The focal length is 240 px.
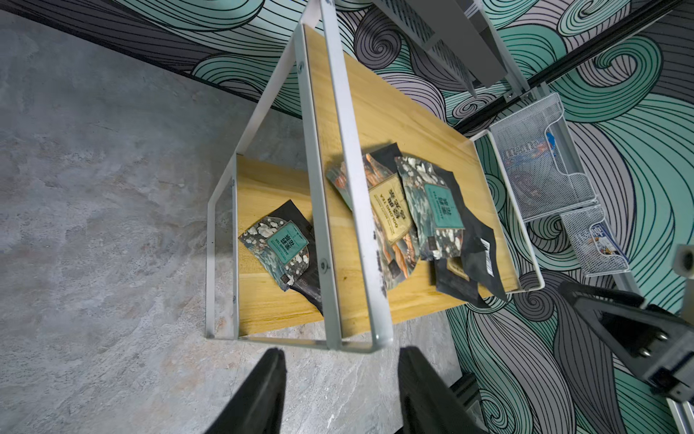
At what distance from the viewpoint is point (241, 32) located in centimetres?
44.3

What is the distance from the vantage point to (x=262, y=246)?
281 mm

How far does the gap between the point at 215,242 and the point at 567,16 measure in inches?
33.32

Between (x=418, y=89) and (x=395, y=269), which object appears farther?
(x=418, y=89)

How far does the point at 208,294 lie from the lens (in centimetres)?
37.9

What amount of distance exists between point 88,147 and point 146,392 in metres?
0.320

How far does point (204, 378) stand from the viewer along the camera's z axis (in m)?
0.345

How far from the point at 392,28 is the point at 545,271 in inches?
27.24

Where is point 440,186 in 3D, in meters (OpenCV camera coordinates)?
(0.088, -0.029, 0.220)

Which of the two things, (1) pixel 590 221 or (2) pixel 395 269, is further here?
(1) pixel 590 221

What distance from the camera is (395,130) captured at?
220 mm

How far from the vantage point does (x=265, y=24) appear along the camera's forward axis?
1.447ft

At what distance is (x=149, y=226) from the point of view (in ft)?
1.174

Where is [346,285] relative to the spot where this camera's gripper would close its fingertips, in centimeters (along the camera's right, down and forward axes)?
(0.2, -1.8, 3.5)

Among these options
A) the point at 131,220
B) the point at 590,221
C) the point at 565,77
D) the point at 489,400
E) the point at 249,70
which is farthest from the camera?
the point at 489,400

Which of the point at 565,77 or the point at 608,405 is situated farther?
the point at 565,77

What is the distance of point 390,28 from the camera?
1.616 ft

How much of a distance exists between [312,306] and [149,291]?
23.2 cm

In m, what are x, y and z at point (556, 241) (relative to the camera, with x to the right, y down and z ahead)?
(0.572, 0.051, 0.651)

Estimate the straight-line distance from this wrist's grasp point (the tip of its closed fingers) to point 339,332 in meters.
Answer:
0.025

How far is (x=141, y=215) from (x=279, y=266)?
23.9 cm

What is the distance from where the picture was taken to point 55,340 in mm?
274

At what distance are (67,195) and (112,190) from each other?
1.72 inches

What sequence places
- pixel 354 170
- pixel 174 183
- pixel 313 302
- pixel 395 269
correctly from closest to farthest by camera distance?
pixel 354 170
pixel 395 269
pixel 313 302
pixel 174 183

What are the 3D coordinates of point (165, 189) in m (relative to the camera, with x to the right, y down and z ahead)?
(-0.280, -0.047, 0.384)

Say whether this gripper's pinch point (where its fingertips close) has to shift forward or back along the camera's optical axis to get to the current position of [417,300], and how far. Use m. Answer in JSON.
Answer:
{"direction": "forward", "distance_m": 0.072}

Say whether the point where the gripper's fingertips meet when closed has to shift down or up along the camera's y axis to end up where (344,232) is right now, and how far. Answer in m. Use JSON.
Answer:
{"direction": "up", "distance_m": 0.045}
